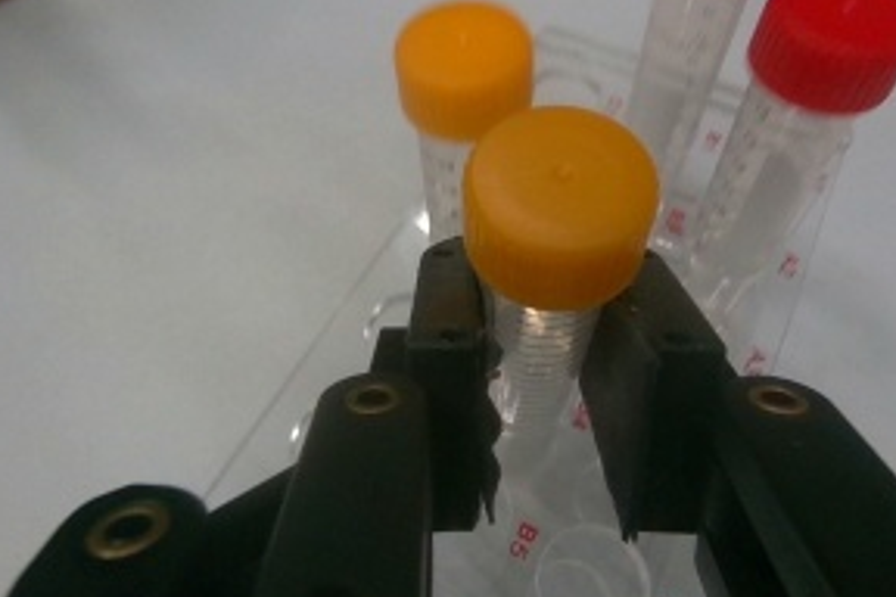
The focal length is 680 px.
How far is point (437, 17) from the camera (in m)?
0.102
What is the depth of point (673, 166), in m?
0.152
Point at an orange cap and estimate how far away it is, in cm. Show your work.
Location: (558, 169)
Edge pixels: (561, 107), (561, 309)
Span in the image = 309 - 107 = 202 px
Actual span ≈ 1.8 cm
Depth = focal length * actual span / span in the image = 680 * 1.8 / 202 = 6.1 cm
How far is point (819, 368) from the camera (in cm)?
19.8
